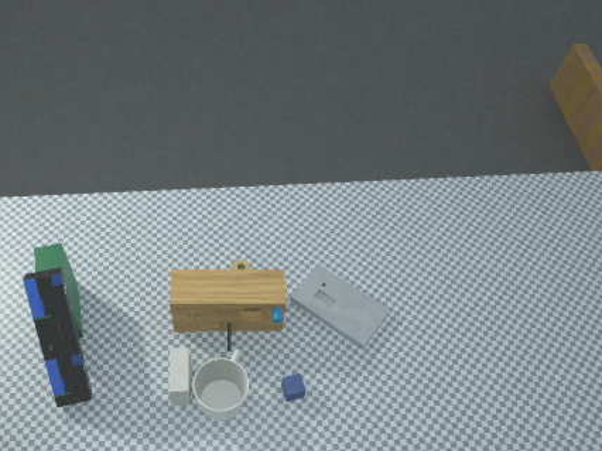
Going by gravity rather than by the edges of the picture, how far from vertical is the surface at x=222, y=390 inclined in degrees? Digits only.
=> 90
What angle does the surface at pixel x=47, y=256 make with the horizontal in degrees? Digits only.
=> 0
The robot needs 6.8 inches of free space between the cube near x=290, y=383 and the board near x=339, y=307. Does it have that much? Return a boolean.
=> false
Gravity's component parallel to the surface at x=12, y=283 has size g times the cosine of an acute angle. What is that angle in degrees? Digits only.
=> 90
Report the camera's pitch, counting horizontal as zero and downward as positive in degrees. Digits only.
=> 53
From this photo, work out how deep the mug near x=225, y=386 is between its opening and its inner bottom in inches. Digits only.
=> 2.4
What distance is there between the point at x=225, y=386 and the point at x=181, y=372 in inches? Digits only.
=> 3.3
